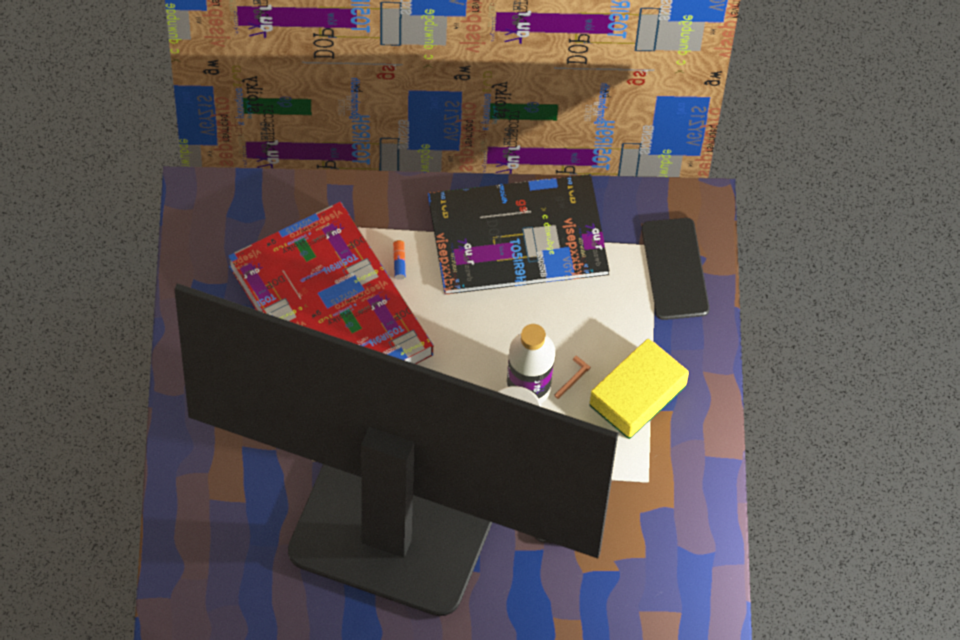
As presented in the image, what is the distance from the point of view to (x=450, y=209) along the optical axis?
4116mm

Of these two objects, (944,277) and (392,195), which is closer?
(392,195)

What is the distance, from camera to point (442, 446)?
3646 mm

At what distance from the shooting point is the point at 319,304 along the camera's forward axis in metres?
4.025

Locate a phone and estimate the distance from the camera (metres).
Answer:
[675,268], 4.091 metres

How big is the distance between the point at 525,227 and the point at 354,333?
0.272 m

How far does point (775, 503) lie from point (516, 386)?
0.995 m

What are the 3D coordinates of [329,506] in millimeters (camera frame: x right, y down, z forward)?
(-183, 226, 3915)

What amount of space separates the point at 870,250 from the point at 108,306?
3.825ft

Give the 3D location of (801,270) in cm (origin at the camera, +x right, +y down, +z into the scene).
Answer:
(49.1, -7.6, 492.8)

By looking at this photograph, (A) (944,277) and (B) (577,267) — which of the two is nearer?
(B) (577,267)

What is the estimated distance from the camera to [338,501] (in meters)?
3.918

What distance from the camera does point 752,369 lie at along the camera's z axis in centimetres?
484.4

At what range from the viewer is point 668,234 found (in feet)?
13.498

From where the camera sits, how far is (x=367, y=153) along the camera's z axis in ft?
15.084

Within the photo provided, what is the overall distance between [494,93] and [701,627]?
3.059 ft

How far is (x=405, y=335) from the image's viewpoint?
13.151 ft

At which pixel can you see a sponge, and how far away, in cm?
(638, 388), 397.1 cm
